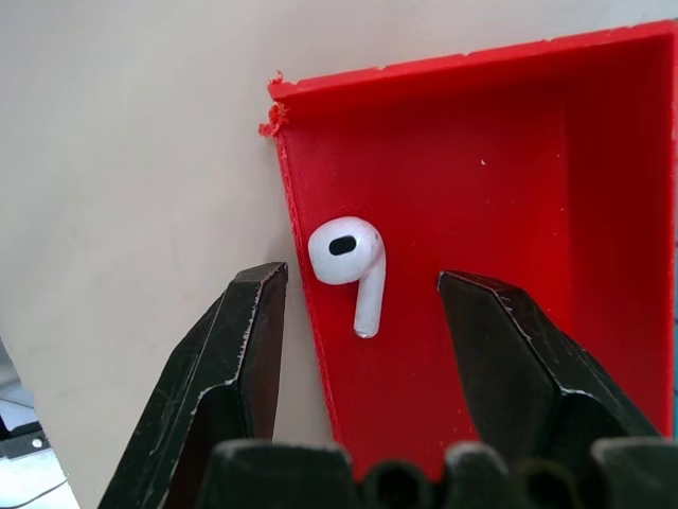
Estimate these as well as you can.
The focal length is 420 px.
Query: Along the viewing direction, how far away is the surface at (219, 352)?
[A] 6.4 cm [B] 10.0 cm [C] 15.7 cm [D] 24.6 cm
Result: A
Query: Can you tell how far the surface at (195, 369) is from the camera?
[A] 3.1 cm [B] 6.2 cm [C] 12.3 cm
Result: B
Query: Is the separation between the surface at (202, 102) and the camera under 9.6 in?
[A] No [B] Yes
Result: B
